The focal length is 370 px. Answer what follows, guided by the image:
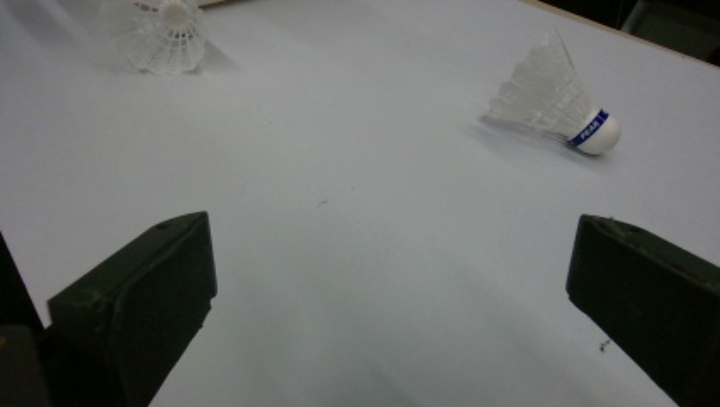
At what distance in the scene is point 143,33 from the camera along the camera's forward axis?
0.261 metres

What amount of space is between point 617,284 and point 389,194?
0.128 meters

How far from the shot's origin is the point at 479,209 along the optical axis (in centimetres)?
19.6

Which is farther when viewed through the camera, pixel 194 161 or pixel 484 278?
pixel 194 161

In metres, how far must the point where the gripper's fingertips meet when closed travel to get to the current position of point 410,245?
0.068

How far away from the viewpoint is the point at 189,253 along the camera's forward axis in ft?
0.256

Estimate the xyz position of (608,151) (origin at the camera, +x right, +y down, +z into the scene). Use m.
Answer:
(0.165, -0.035, 0.241)

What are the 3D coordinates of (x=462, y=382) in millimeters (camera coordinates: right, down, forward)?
(39, 67, 137)

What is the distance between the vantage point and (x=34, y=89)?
0.759ft

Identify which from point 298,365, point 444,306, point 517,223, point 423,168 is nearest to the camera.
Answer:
point 298,365

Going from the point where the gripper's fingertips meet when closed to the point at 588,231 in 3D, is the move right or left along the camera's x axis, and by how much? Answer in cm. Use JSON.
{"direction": "right", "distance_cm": 4.4}

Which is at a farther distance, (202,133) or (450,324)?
(202,133)

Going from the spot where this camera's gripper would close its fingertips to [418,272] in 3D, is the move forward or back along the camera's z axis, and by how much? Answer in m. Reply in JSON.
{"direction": "forward", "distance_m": 0.055}

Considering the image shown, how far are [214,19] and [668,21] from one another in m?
1.620

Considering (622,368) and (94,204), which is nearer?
(622,368)

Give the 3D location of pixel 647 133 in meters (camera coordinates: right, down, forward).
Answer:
(0.206, -0.051, 0.260)

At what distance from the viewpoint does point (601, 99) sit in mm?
286

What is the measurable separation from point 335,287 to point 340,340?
0.076ft

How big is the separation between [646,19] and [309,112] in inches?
64.48

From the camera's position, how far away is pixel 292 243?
6.75 inches

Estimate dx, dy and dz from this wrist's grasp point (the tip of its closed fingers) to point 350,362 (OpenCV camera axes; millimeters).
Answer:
(-12, 51, 26)

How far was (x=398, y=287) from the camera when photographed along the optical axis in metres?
0.161

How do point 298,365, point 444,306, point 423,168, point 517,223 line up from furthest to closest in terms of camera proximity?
1. point 423,168
2. point 517,223
3. point 444,306
4. point 298,365

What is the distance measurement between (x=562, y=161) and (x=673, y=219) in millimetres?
65

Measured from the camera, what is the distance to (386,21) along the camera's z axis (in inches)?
13.76

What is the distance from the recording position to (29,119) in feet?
0.695

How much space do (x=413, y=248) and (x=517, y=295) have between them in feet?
0.164
